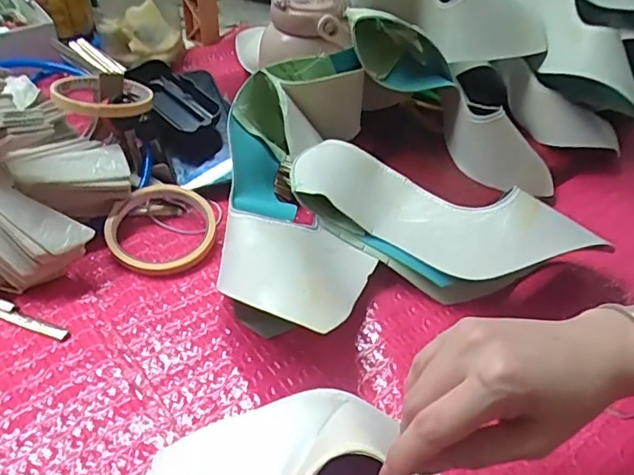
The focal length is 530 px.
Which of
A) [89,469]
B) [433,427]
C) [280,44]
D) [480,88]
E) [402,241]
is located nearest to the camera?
[433,427]

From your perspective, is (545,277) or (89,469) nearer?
(89,469)

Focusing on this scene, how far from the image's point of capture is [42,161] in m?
0.42

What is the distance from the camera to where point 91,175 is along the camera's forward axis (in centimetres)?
44.0

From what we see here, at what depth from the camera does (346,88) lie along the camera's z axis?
0.52 metres

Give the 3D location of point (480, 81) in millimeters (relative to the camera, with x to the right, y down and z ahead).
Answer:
(184, -177, 600)

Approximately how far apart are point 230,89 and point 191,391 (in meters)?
0.42

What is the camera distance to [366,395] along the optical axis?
14.24 inches

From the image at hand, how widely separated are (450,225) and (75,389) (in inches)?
11.68

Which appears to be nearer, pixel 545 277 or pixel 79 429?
pixel 79 429

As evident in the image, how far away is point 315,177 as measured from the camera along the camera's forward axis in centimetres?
42.7

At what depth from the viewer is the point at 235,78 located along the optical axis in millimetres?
661

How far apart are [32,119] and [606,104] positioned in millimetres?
568

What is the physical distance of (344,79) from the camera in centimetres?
50.0

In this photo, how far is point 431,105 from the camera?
613 millimetres

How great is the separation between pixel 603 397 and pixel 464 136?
0.33 meters

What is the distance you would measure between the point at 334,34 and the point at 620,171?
0.35 metres

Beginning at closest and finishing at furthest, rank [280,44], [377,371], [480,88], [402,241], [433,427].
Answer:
[433,427] < [377,371] < [402,241] < [280,44] < [480,88]

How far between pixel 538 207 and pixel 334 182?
0.16m

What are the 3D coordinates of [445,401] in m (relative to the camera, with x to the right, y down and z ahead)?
(0.057, 0.073, 0.236)

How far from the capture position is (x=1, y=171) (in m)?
0.40

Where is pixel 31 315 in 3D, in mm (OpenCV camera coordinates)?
(-210, 57, 390)
